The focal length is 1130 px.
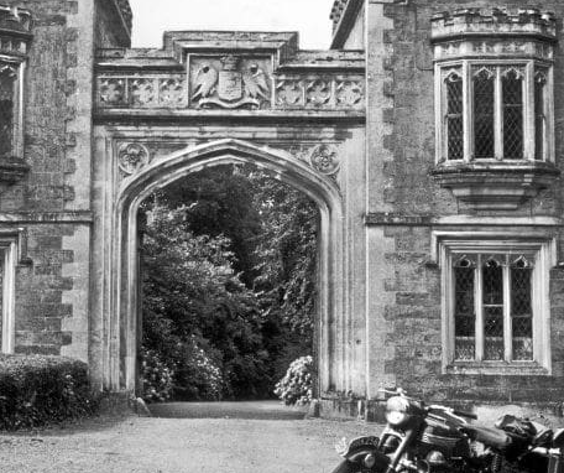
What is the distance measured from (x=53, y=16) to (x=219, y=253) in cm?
1646

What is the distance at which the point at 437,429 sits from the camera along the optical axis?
7.86m

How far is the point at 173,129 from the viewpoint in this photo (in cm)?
1645

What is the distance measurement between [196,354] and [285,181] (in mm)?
10800

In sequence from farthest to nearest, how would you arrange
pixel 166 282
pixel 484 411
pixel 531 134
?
1. pixel 166 282
2. pixel 531 134
3. pixel 484 411

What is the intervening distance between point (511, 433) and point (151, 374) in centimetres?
1603

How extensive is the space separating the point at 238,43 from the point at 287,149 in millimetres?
1702

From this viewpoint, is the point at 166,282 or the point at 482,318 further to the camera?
the point at 166,282

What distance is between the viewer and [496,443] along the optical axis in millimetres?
8160

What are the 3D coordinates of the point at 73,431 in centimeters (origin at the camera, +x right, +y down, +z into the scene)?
(-252, 236, 1371)

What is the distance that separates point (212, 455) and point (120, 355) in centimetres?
433

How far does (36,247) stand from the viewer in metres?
16.1

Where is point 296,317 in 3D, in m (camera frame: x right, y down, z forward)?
(0.33, 1.92, 27.09)

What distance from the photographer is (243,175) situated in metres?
40.6

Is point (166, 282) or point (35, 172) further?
point (166, 282)

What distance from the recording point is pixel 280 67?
1644 centimetres

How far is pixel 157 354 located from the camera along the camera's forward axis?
81.6ft

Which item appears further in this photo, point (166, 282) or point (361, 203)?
point (166, 282)

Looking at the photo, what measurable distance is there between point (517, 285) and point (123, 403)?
582cm

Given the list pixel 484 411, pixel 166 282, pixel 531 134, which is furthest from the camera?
pixel 166 282

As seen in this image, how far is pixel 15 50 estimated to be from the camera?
1601 centimetres

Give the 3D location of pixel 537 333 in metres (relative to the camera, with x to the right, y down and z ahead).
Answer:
(3.55, 1.35, 16.04)

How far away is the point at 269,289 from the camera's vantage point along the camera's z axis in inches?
1449
